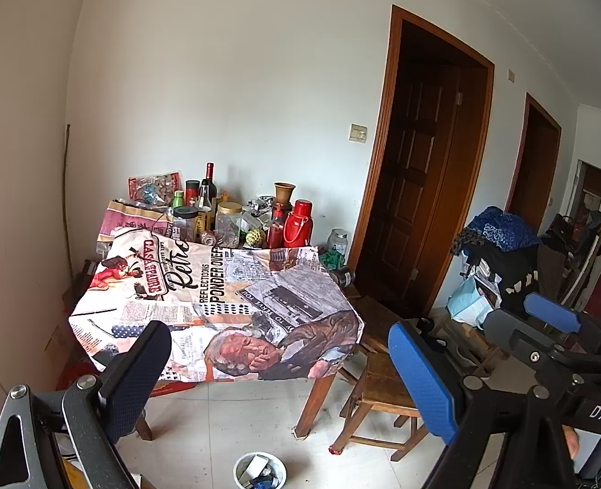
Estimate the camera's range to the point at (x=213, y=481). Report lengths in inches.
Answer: The depth is 29.8 inches.
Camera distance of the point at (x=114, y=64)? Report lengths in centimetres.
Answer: I'd estimate 83.5 centimetres.
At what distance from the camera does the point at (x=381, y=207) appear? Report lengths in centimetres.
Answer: I'd say 239.8 centimetres.
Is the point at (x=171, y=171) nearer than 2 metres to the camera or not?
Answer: Yes
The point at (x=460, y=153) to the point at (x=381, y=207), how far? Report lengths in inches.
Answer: Approximately 35.4 inches.
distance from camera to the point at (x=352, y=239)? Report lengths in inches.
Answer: It's roughly 61.2 inches from the lens.
